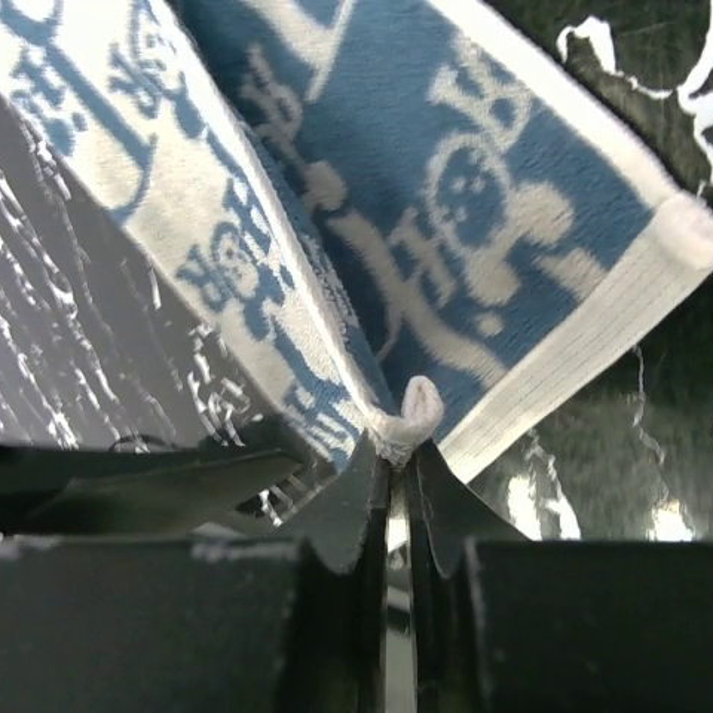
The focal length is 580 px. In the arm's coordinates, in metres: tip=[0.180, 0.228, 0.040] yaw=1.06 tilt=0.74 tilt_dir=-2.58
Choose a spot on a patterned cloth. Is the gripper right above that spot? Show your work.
Patterned cloth: at (504, 238)
Where the gripper would land: (444, 402)
Gap right in the picture: about 0.012 m
Gap up in the picture: about 0.049 m
Picture right, in the arm's axes = (cos(yaw), sin(yaw)) = (cos(1.06), sin(1.06)) = (0.489, 0.872)
Picture up, in the arm's axes = (-sin(yaw), cos(yaw)) = (-0.872, 0.489)
Move = gap right * picture right + gap up * picture up = 0.012 * (0.489, 0.872) + 0.049 * (-0.872, 0.489) = (-0.037, 0.034) m
Goal = tip + move = (0.180, 0.228) + (-0.037, 0.034) = (0.143, 0.262) m
Length of the move = sqrt((-0.037)^2 + 0.034^2) = 0.050 m
Lined up (within 0.02 m)? 0.050 >= 0.02, so no
